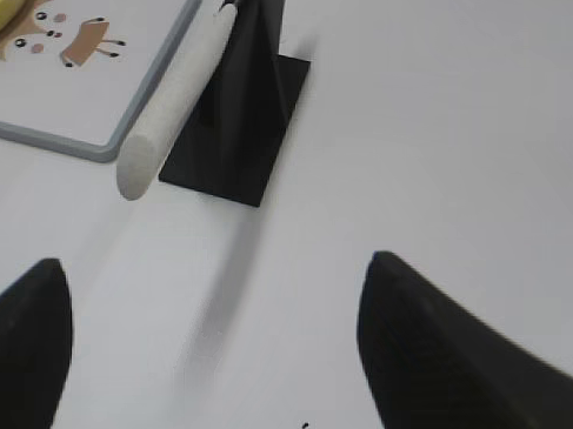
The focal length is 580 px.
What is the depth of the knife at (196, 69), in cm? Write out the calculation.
Real size ~ 1.9 cm
Endpoints: (179, 59), (211, 77)
Apparent size = sqrt((211 - 179)**2 + (77 - 59)**2) = 37 px
Depth = focal length * real size / apparent size = 580 * 1.9 / 37 = 29.8 cm
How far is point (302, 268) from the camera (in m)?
0.386
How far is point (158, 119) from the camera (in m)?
0.264
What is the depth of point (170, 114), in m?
0.269
